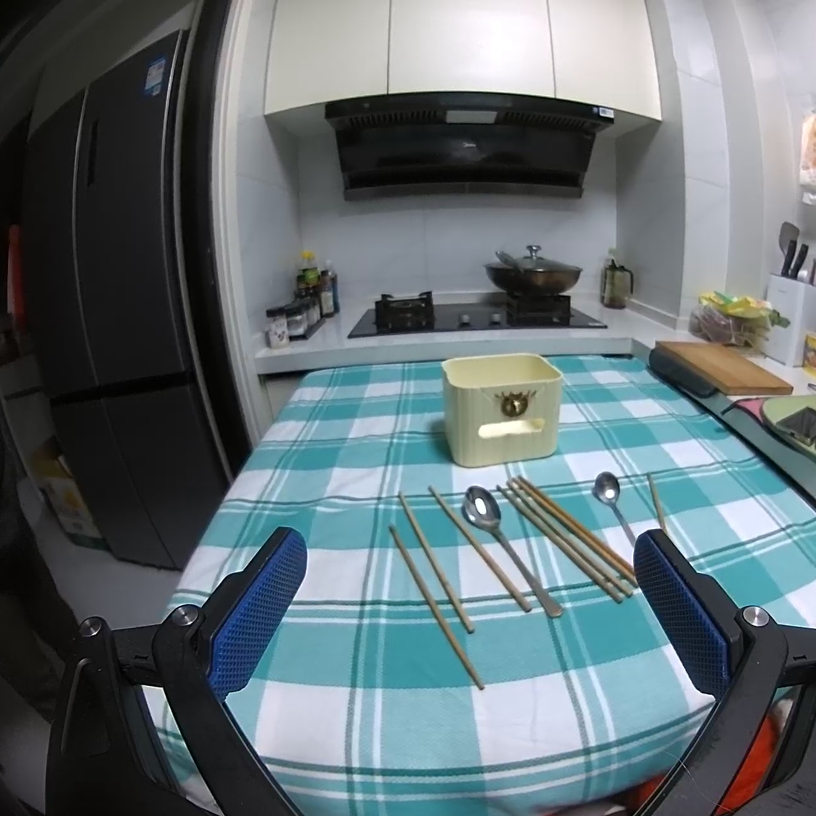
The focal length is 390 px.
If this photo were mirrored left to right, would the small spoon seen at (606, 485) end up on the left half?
yes

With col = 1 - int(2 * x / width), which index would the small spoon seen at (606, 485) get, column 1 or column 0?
column 0

